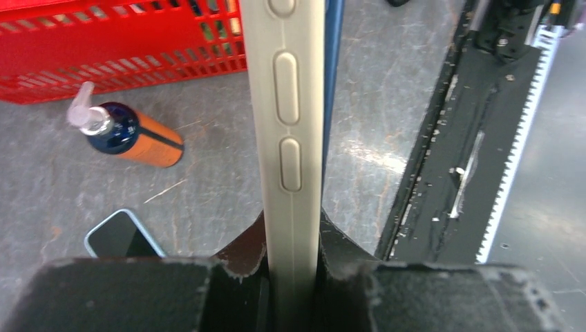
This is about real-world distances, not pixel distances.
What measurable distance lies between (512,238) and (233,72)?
467mm

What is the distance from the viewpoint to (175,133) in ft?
1.390

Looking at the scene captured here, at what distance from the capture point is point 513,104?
0.442 m

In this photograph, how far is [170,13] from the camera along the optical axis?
266mm

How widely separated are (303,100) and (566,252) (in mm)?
543

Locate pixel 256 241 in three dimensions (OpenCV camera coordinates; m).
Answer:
(-0.012, 0.023, 0.091)

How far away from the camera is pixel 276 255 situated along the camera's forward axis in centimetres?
7.3

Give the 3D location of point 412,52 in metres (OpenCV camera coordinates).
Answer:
(0.177, -0.176, 0.457)

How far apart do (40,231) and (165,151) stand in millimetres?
237

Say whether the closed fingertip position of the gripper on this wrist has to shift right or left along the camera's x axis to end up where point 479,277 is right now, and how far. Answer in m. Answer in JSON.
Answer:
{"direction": "right", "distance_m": 0.022}

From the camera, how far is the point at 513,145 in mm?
435

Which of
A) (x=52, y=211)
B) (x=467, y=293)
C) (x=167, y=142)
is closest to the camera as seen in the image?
(x=467, y=293)

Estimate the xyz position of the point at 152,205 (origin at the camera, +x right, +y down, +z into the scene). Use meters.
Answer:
(-0.211, 0.057, 0.432)

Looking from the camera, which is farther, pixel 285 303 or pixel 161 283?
pixel 285 303

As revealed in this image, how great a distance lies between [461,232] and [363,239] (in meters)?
0.140

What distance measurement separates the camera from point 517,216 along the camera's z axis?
1.390 ft

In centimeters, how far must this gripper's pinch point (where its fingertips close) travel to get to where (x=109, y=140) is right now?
24.2

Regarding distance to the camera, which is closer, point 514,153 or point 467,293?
point 467,293

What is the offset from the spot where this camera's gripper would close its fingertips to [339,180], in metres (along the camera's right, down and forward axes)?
(0.063, 0.002, 0.285)

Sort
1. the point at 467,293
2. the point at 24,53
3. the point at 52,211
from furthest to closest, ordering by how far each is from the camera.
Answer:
the point at 52,211 → the point at 24,53 → the point at 467,293

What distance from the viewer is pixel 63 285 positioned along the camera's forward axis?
33 mm

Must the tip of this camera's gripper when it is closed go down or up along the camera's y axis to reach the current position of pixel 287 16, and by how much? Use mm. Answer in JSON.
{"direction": "up", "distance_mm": 41}

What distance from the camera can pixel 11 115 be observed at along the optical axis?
0.448 m

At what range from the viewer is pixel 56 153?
442 millimetres

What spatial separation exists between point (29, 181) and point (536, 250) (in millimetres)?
742

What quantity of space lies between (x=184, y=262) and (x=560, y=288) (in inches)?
21.98
